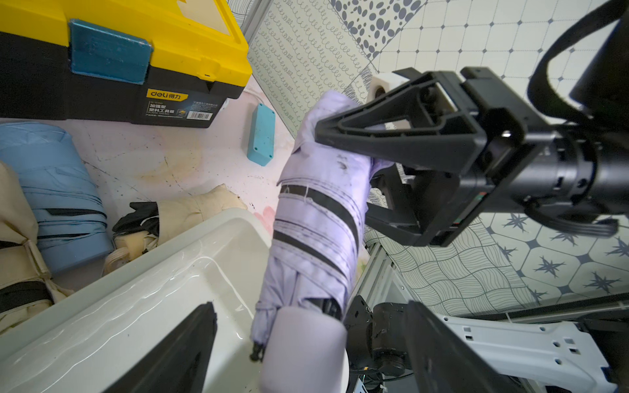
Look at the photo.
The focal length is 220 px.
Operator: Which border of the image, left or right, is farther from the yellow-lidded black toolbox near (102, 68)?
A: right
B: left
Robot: A
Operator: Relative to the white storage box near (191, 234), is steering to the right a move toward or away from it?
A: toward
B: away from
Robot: B
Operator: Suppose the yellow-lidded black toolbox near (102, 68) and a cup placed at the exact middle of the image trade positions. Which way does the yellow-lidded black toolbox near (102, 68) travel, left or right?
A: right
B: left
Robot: A
